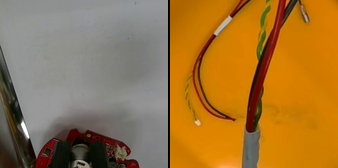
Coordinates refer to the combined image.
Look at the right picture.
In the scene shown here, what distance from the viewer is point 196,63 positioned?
1.020 ft

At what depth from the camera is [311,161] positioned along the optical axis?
35.9 cm

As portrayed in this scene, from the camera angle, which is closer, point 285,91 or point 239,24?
point 239,24

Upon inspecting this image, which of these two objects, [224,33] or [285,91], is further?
[285,91]

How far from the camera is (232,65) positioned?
312mm

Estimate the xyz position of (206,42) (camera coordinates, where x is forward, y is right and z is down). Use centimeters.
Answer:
(30.3, -4.5, -4.0)

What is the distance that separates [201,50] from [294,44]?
89 millimetres

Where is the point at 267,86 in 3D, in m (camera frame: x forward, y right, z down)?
(0.322, 0.013, 0.002)

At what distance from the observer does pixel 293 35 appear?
29.9 centimetres

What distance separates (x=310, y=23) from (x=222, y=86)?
0.10 meters

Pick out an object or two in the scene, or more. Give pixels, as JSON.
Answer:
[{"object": "cable", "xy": [276, 23]}]

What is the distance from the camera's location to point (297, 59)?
12.17 inches

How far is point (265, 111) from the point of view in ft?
1.09

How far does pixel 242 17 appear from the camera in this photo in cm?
29.2

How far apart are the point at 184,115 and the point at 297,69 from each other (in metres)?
0.12

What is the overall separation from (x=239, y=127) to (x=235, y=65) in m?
0.07

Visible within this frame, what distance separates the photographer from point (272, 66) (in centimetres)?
31.2
